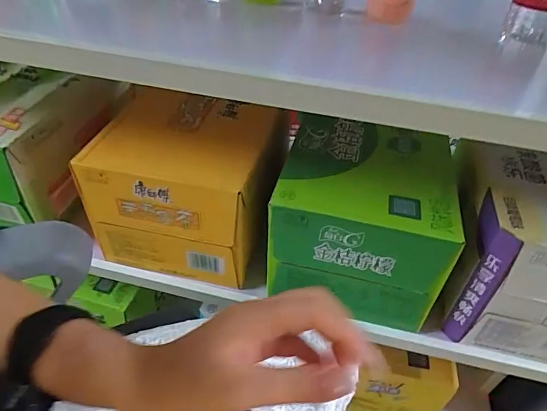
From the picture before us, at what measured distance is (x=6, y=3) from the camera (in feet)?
2.085

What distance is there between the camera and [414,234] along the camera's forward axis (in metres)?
0.482

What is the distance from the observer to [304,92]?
375 millimetres

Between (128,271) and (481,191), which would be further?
(128,271)

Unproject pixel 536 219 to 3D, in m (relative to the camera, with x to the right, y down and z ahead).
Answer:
(0.320, 0.017, 0.476)

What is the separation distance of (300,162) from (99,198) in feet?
0.963

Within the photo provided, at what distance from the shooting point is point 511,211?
0.485 meters

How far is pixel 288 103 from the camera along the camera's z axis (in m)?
0.389

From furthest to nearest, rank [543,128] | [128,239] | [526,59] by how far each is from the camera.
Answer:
[128,239] → [526,59] → [543,128]

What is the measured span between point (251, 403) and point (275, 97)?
0.271 metres

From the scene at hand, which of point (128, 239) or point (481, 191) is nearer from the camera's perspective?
point (481, 191)

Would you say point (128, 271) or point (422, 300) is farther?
point (128, 271)

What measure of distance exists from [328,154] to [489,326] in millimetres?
336

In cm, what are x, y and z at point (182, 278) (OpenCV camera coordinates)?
(-15.2, 12.2, 66.6)

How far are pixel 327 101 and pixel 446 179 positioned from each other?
26.8 centimetres

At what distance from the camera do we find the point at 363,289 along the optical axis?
56.6cm

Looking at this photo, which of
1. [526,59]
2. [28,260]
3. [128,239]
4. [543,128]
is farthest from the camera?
[128,239]

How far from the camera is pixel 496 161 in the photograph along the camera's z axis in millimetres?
566

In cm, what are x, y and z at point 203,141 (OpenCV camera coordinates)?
(-10.9, -9.9, 62.1)

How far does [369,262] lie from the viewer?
52.9 cm

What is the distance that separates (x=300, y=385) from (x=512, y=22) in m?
0.526

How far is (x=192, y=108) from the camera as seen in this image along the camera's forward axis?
685mm

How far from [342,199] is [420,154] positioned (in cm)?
17.0
